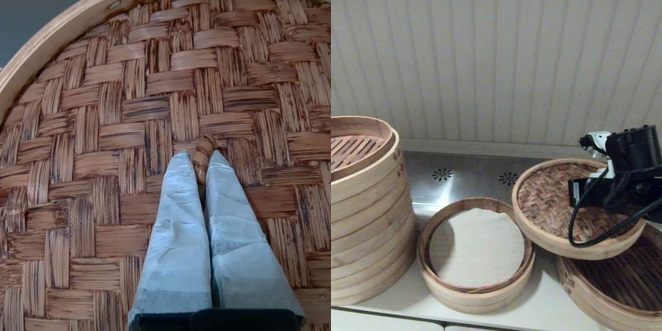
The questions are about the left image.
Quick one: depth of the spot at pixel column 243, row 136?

Its depth is about 154 millimeters.

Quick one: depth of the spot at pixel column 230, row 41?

Its depth is about 171 millimeters.

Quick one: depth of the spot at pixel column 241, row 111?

Its depth is about 160 millimeters.

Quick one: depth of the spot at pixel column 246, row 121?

Its depth is about 158 millimeters.

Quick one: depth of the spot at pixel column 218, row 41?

Its depth is about 172 millimeters.

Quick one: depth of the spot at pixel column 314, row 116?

Its depth is about 155 millimeters.

